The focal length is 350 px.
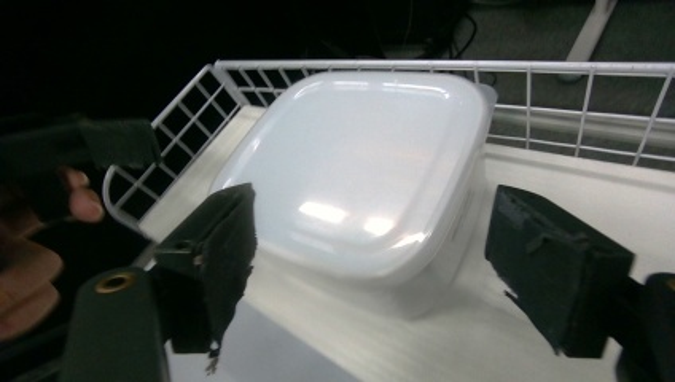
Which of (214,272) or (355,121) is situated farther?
(355,121)

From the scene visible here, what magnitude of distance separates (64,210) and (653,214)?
0.954ft

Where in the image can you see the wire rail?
(478, 67)

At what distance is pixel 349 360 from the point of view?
0.169 m

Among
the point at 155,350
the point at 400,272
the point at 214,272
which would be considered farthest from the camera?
the point at 400,272

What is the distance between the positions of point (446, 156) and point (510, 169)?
62 mm

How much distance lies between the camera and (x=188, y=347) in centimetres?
7.3

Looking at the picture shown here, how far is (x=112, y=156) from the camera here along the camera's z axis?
179 millimetres

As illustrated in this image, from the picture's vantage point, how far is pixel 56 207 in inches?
7.08

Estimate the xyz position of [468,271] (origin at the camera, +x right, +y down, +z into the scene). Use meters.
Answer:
(0.067, 0.041, 0.175)

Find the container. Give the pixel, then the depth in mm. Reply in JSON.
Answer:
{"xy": [366, 159], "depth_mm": 179}

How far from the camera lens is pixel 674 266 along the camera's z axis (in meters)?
0.148

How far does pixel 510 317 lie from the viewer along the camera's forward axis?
0.505ft

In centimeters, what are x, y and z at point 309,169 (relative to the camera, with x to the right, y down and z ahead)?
(-1.5, -1.2, 19.1)

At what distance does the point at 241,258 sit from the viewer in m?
0.087

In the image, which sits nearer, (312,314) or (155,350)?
(155,350)

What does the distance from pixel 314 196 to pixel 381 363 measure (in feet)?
0.283

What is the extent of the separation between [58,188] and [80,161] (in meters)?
0.018

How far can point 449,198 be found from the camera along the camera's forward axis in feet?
0.480
